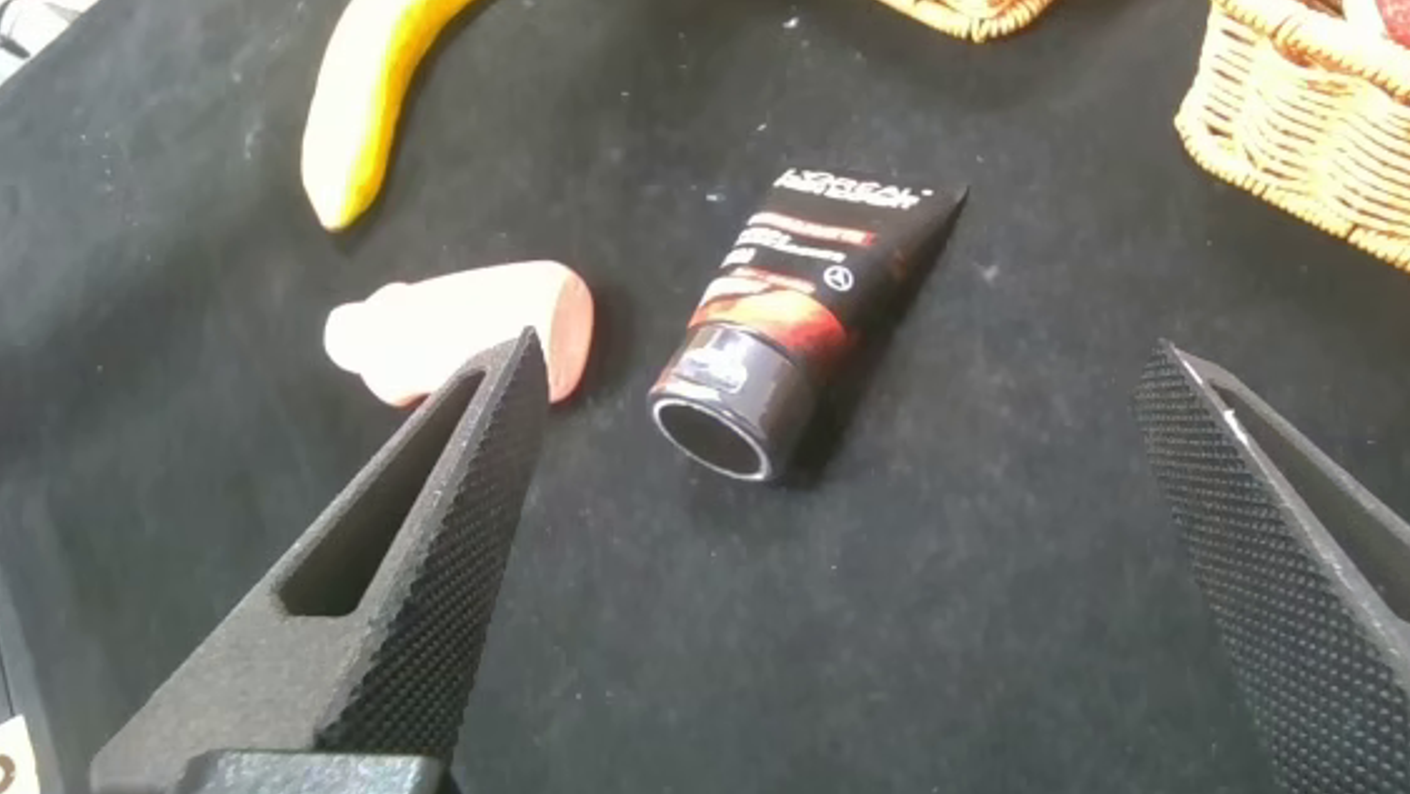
From the camera, how far is the tube near (840, 236)? A rough figure will do. Tell me briefly.
Somewhere near 274 millimeters.
30 millimeters of clearance, enough for the tube near (840, 236)?
No
